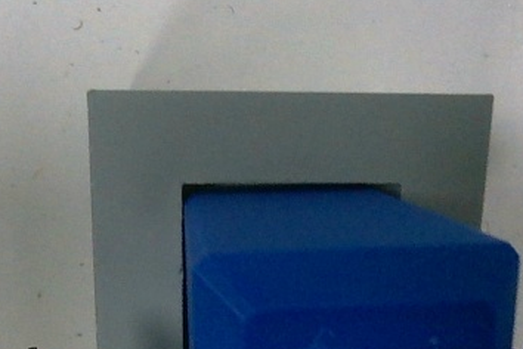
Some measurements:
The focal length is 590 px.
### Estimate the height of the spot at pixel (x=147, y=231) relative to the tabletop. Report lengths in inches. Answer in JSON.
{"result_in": 3}

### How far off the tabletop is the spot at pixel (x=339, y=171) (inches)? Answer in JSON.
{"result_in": 3}

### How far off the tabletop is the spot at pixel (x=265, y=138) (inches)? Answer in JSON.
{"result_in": 3}

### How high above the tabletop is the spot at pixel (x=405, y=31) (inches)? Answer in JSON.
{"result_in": 0}

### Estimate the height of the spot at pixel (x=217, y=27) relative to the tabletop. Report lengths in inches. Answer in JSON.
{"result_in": 0}

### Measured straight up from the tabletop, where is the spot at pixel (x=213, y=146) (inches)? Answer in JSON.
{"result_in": 3}

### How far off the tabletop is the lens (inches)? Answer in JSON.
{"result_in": 8}

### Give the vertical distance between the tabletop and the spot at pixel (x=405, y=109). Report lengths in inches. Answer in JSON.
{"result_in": 3}

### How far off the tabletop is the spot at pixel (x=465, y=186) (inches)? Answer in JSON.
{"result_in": 3}

